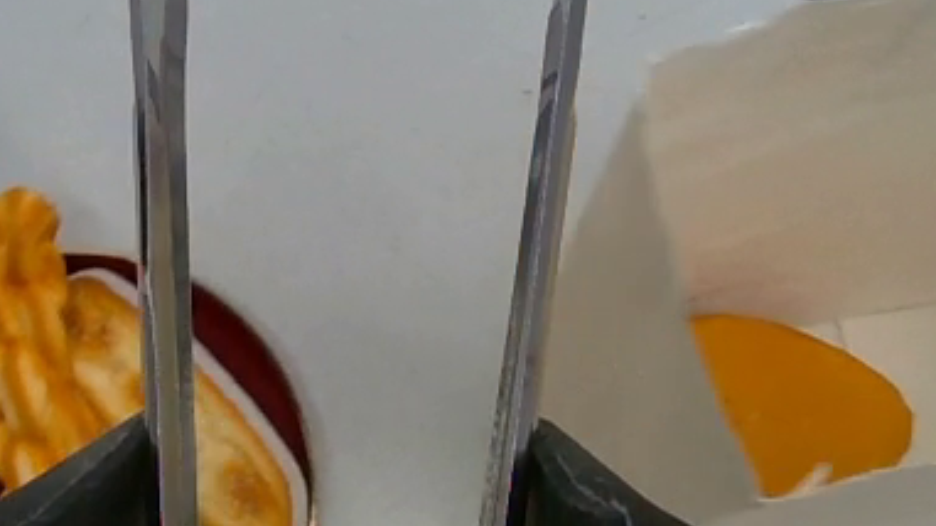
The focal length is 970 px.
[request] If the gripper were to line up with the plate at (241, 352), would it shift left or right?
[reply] Confirmed: left.
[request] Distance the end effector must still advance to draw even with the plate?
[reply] 0.251 m along the approach axis.
